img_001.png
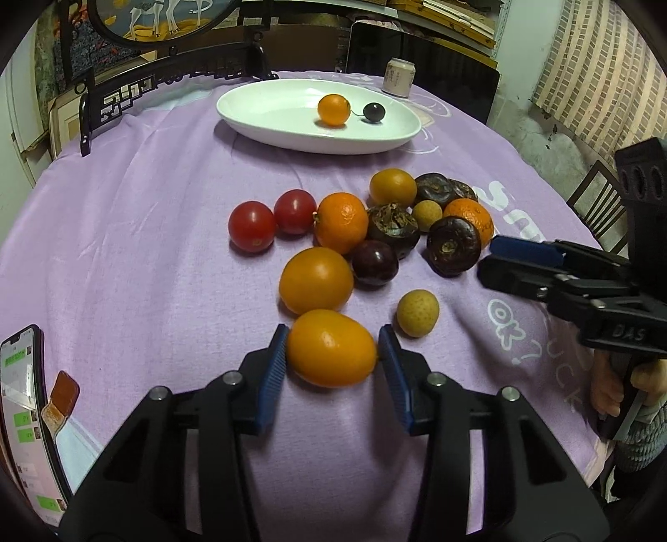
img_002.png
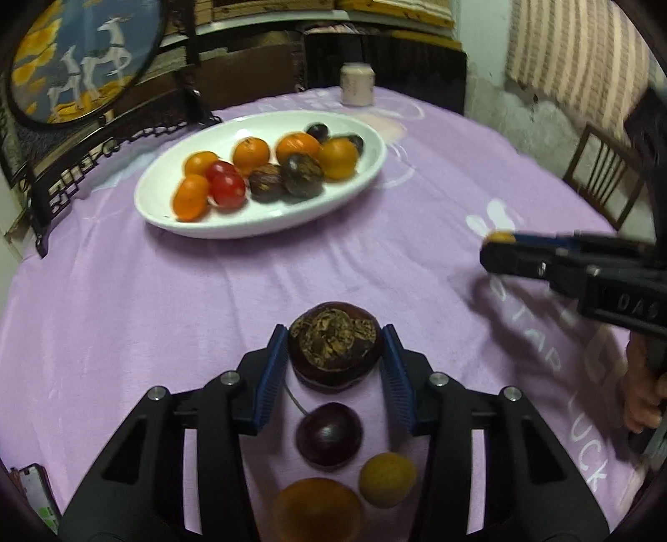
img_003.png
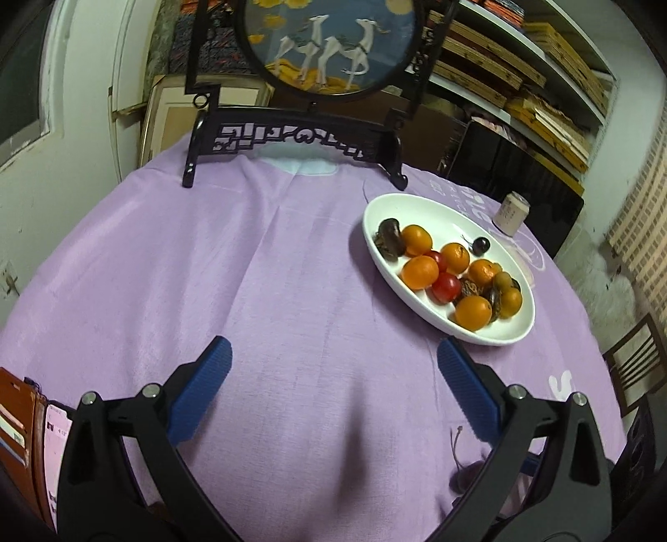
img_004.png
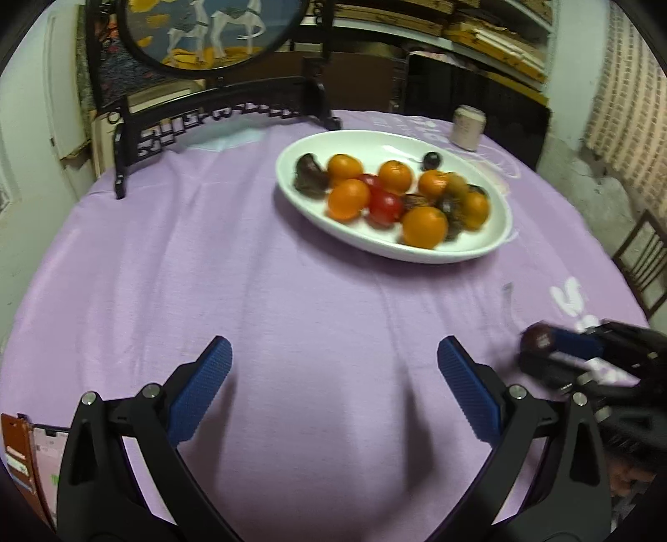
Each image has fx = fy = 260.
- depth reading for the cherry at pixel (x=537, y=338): 114 millimetres.
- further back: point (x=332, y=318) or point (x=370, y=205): Point (x=370, y=205).
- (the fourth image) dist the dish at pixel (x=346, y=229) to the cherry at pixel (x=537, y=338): 146 millimetres.
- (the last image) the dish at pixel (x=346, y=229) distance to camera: 172 millimetres.
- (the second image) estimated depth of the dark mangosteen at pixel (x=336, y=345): 105 millimetres.
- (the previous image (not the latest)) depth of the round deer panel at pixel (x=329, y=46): 279 millimetres.
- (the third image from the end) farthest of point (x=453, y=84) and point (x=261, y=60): Point (x=453, y=84).
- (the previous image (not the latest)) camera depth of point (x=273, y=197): 321 millimetres.
